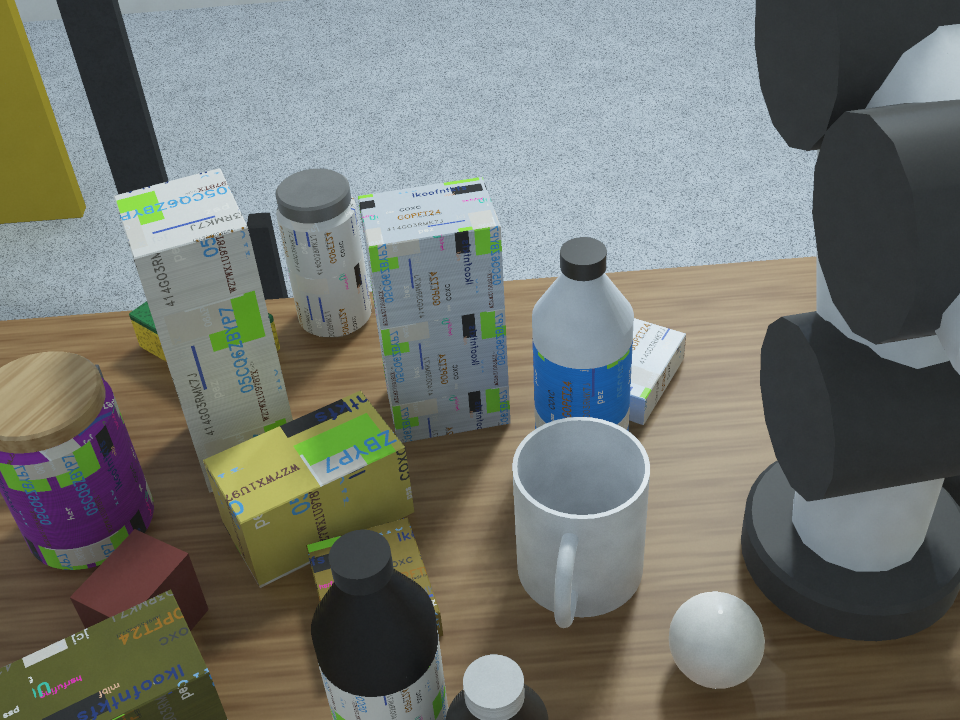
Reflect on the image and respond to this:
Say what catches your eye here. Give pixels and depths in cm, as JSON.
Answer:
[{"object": "mug", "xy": [594, 543], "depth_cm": 68.3}]

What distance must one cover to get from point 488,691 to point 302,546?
0.246 m

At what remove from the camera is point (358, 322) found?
946mm

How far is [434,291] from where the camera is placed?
2.516ft

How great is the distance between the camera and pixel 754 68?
306.7cm

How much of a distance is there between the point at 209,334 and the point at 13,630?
0.236 metres

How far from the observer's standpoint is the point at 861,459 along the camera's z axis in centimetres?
61.1

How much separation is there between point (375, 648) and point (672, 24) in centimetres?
300.5

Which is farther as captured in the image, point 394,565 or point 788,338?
point 394,565

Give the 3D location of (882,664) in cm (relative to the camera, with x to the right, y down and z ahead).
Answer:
(24.7, 18.7, 69.7)

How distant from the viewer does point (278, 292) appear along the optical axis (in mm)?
2320

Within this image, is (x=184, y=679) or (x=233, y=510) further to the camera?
(x=233, y=510)

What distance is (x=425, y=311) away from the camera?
777 millimetres

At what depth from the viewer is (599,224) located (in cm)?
257.7

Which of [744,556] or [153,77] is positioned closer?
[744,556]

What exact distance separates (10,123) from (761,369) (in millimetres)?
2262

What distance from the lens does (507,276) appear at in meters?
2.454

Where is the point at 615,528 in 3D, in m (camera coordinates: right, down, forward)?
(0.081, 0.101, 0.680)
